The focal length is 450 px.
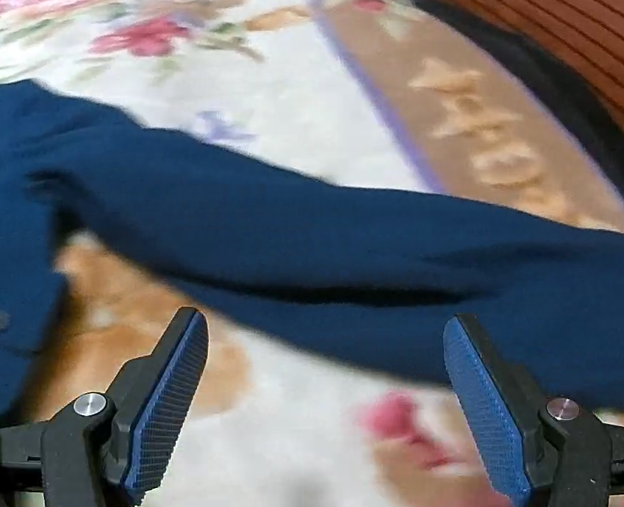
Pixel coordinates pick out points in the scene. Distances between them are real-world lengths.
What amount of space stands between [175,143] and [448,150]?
20.8cm

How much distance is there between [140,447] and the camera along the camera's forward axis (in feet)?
0.228

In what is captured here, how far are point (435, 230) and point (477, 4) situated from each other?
0.608 m

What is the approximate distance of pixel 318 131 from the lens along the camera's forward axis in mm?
371

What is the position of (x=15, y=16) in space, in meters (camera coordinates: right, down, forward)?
(-0.523, -0.390, 0.578)

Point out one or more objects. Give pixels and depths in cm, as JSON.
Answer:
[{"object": "jacket", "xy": [206, 227], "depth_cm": 25.7}, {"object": "outstretched sleeve", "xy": [411, 271], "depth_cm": 24.7}]

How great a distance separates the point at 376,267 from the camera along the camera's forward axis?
0.248 metres

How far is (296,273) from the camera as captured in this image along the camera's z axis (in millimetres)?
248

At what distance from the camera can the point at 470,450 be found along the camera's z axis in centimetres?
19.1

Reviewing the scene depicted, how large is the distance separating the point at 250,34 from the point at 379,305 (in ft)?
1.372

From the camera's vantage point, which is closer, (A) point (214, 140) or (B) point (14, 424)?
(B) point (14, 424)

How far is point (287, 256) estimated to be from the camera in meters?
0.251

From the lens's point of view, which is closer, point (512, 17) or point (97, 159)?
point (97, 159)

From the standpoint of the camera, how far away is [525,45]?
1.616 feet

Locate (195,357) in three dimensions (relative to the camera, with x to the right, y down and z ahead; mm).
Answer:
(-28, 26, 106)

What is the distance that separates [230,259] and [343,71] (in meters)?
0.270

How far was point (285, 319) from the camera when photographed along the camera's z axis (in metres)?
0.248
